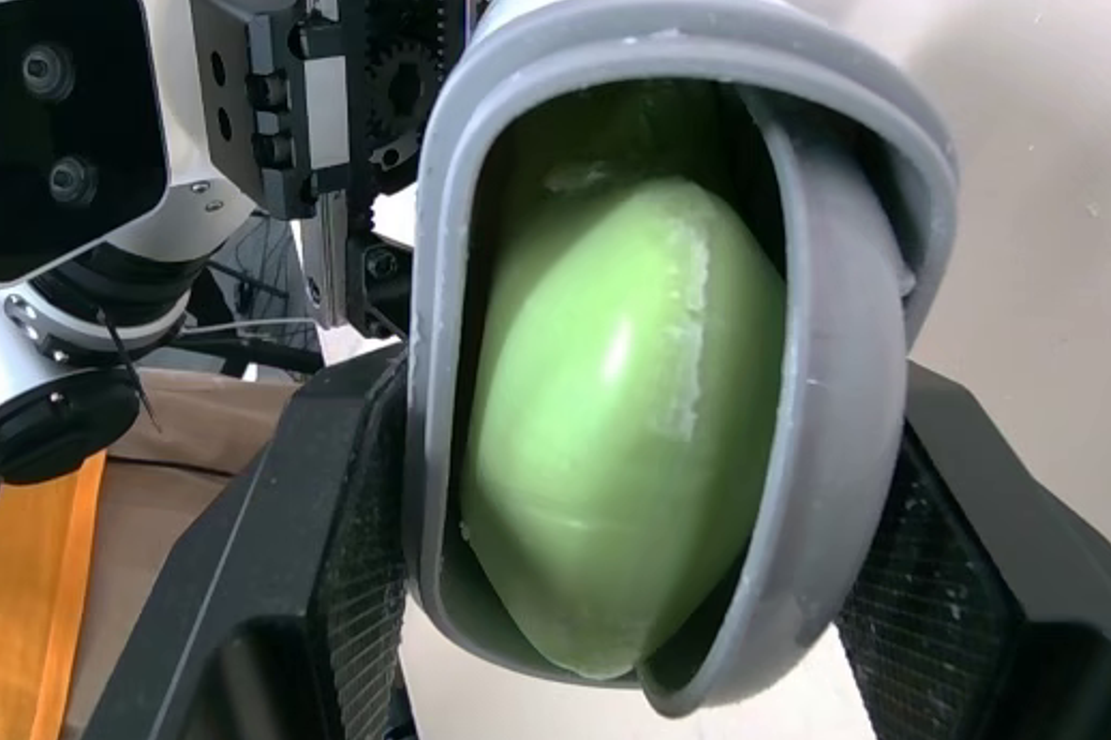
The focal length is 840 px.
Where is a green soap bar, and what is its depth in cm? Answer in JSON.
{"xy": [635, 320], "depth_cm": 6.0}
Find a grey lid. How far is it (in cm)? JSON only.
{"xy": [578, 20], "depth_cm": 6.0}
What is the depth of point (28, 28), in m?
0.118
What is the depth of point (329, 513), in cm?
6.3
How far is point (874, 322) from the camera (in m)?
0.059
